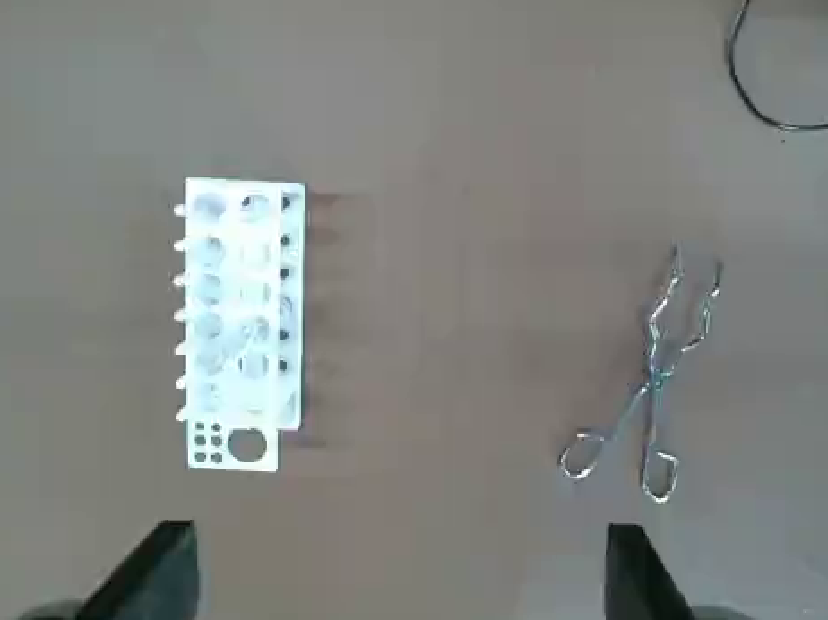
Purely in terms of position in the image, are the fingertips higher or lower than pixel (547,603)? Higher
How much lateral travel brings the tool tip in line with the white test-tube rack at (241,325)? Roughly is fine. Left: 15 centimeters
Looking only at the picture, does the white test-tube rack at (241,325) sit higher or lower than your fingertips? Higher
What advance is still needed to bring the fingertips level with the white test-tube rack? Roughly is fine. Approx. 36 centimeters
